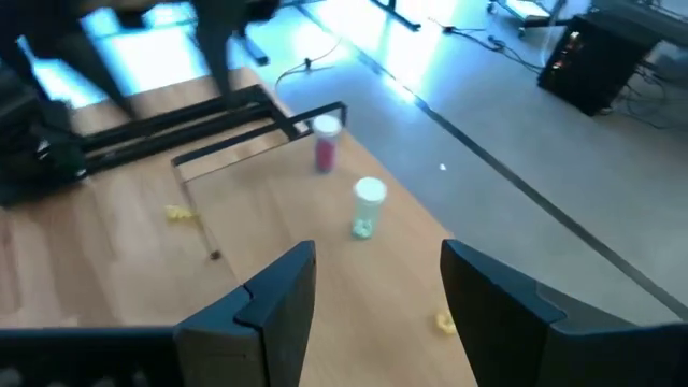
Estimate how much forward motion is left before the fingertips come level with the white cap at 369,188. Answer in centimetres. Digits only. 18.3
